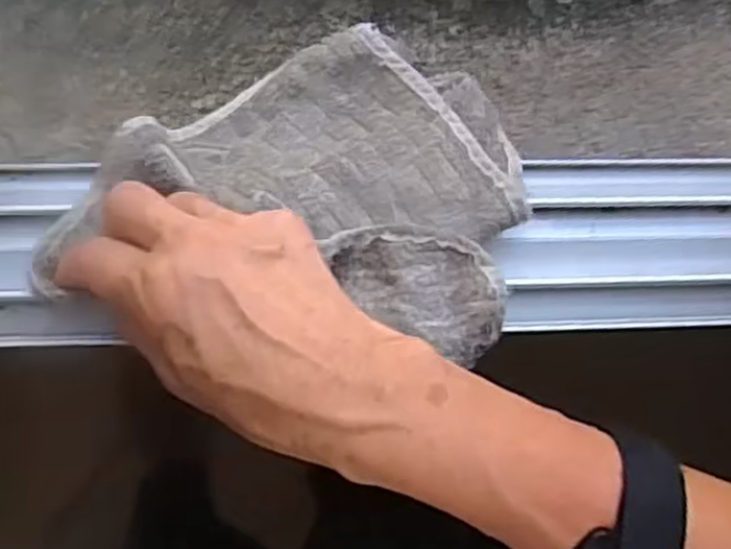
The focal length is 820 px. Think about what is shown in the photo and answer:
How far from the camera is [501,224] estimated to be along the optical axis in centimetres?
36.4

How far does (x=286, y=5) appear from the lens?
410 mm

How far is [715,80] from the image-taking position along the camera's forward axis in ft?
1.48

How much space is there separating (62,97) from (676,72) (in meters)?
0.32

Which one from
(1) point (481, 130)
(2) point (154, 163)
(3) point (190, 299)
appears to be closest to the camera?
(3) point (190, 299)

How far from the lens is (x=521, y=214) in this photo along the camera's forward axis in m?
0.37

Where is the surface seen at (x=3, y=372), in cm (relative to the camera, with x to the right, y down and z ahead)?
(-52.9, 14.3, 117.1)

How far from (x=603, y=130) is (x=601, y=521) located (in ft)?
0.72

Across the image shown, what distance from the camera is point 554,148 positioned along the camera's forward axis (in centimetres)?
43.3

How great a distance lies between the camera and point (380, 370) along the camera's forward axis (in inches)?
11.31

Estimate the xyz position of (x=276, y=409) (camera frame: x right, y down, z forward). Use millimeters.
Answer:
(-31, 46, 284)

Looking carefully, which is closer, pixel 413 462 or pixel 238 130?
pixel 413 462

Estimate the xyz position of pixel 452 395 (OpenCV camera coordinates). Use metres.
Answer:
(0.029, 0.041, 0.293)

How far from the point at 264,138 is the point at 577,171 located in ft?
0.50

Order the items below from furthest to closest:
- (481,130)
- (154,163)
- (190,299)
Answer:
1. (481,130)
2. (154,163)
3. (190,299)

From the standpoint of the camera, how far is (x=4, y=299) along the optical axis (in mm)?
345

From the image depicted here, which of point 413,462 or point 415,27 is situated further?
point 415,27

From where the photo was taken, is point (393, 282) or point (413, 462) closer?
point (413, 462)

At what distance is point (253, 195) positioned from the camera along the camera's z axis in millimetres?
341

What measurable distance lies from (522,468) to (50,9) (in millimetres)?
304

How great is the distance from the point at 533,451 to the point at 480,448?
0.02m

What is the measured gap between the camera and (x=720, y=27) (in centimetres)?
45.3

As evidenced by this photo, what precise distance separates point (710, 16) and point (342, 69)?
0.21 m
